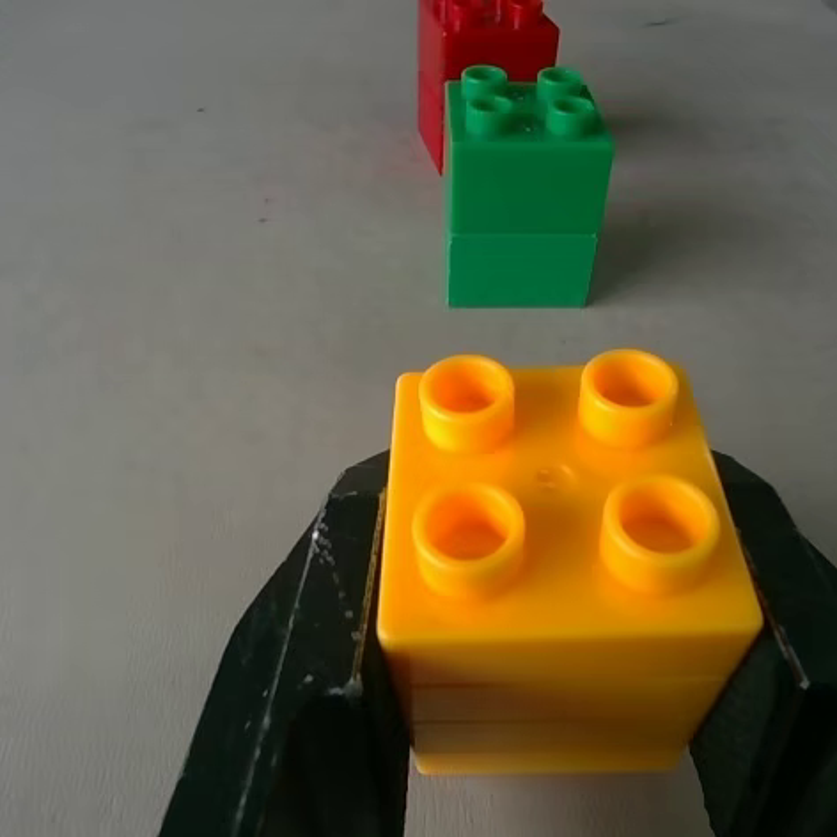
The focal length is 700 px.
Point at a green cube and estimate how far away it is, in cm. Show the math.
Location: (527, 142)
Endpoints: (448, 149), (613, 151)
Apparent span = √((613 − 448)² + (151 − 149)²) = 165 px
True span ≈ 3.2 cm
Distance from the camera = focal length × true span ÷ apparent span = 700 × 3.2 ÷ 165 = 13.6 cm
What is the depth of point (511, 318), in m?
0.151
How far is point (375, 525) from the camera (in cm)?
7.4
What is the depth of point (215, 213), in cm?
17.8
